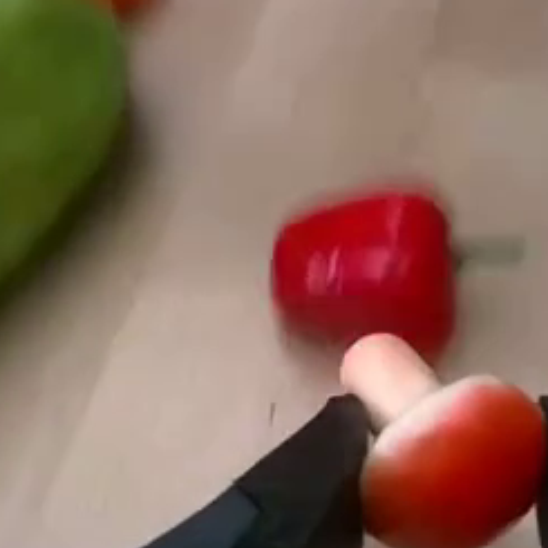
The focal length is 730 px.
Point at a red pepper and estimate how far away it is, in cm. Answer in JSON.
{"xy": [365, 280], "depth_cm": 12.9}
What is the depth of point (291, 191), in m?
0.168
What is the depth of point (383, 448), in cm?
9.0
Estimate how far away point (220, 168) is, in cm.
17.0
